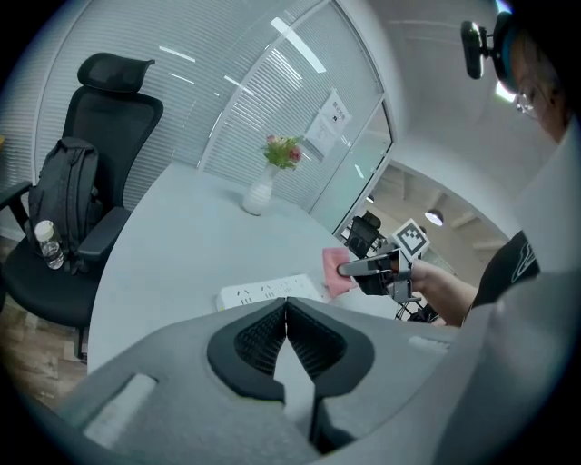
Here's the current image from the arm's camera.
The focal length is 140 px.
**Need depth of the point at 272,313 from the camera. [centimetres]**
Maybe 8.5 cm.

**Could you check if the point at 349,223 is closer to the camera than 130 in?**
Yes.

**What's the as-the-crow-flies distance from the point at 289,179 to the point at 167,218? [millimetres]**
Somewhere around 966 mm.

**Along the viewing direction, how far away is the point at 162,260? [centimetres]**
17.2 cm.

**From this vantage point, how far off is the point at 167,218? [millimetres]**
I'd estimate 248 mm.

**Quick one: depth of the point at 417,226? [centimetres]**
Around 21.7 cm.

